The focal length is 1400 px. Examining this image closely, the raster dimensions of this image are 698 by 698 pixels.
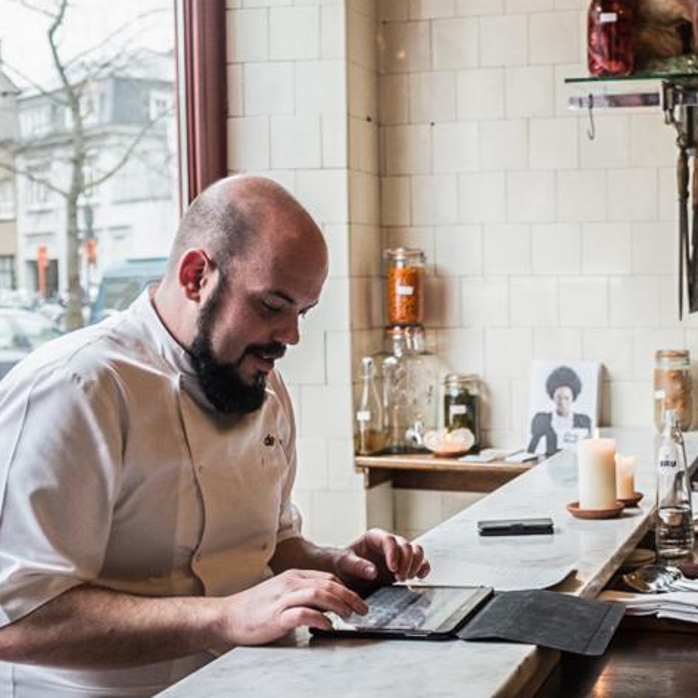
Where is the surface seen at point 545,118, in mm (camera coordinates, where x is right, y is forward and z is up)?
(597, 4238, 699)

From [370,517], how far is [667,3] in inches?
68.3

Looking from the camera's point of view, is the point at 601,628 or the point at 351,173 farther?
the point at 351,173

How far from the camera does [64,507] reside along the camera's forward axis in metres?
1.95

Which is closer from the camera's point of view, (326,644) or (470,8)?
(326,644)

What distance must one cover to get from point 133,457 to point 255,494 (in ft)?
0.89

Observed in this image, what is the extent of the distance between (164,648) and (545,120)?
2701 millimetres

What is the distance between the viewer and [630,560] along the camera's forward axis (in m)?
2.57

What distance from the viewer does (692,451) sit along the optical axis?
3.72m

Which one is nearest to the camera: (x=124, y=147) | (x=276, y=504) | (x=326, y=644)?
(x=326, y=644)

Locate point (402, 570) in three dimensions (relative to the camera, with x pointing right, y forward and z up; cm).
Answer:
(8, 220, -35)

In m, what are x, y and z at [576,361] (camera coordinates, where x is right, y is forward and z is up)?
(0.69, 4.25, -0.04)

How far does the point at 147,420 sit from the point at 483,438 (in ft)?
7.80

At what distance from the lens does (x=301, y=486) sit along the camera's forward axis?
4307 millimetres

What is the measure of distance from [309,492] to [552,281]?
99cm

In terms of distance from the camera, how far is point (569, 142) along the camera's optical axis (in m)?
4.22

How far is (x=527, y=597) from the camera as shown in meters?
2.05

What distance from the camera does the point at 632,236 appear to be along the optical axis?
4.19 meters

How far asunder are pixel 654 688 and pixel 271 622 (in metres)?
0.51

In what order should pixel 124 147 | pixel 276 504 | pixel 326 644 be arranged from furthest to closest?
pixel 124 147 → pixel 276 504 → pixel 326 644

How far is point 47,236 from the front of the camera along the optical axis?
138 inches

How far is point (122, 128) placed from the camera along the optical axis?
3841 millimetres

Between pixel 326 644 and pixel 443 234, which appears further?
pixel 443 234
